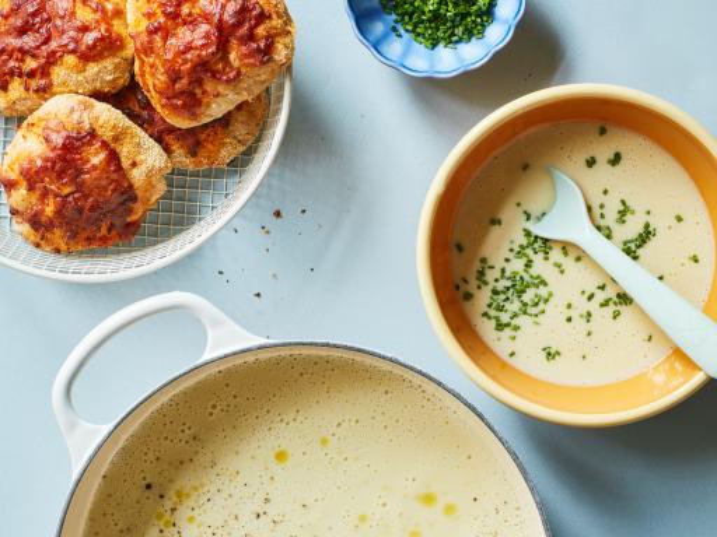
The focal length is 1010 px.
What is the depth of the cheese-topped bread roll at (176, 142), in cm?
55.8
